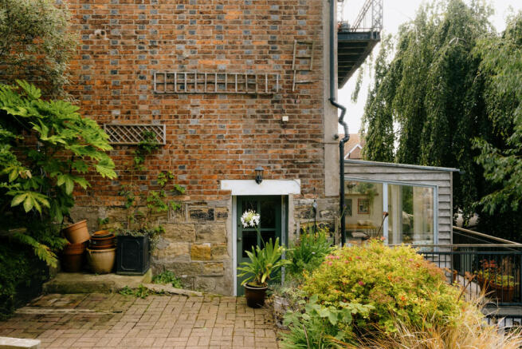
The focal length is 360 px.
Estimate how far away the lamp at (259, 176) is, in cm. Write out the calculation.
Endpoints: (259, 166), (259, 184)
Physical size ~ 26.1 cm
Size in pixels = 184 - 166 = 18 px
Distance = focal length * physical size / size in pixels = 360 * 26.1 / 18 = 522.0 cm
